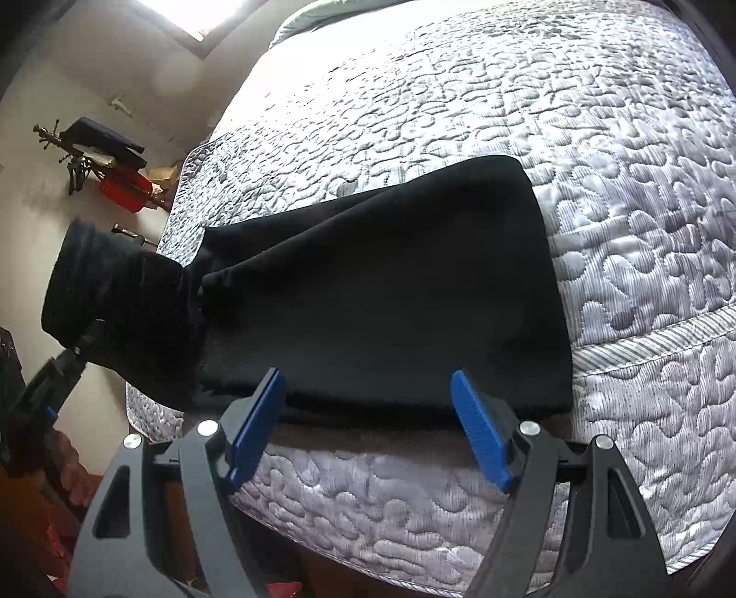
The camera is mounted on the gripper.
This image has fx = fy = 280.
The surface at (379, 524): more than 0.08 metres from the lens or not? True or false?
true

